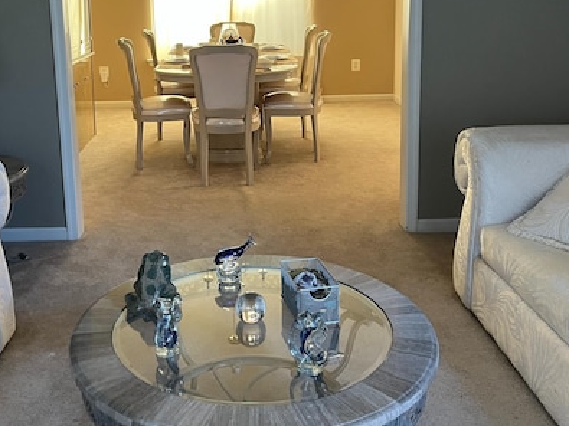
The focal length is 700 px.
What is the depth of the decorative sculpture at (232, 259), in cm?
202.3
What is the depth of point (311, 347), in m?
1.59
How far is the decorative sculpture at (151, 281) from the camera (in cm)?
187.0
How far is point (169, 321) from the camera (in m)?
1.70
